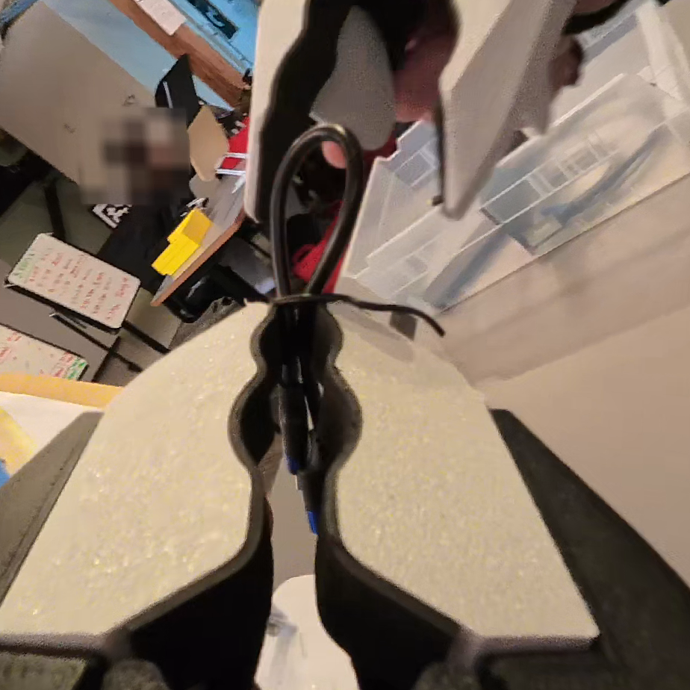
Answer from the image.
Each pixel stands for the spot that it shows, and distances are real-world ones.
A straight line from the spot at pixel [568, 561] to the spot at pixel [519, 325] would be 0.45 meters long.
Between the spot at pixel [107, 328] and the spot at pixel [212, 207], the greater distance from the camera belongs to the spot at pixel [212, 207].
Looking at the spot at pixel [568, 561] and the spot at pixel [519, 325], the one further back is the spot at pixel [519, 325].
The distance from the camera to the spot at pixel [464, 173] is 0.13 meters.
Relative to the camera, the spot at pixel [594, 202] sits at a depth of 0.49 meters.
distance from the spot at pixel [212, 207] to the spot at pixel [107, 328] is roughly 1.50 meters
Measured point to point, the spot at pixel [580, 273] and the spot at pixel [464, 173] are 0.39 meters apart.
The picture puts the spot at pixel [580, 273] at a depth of 0.49 meters.
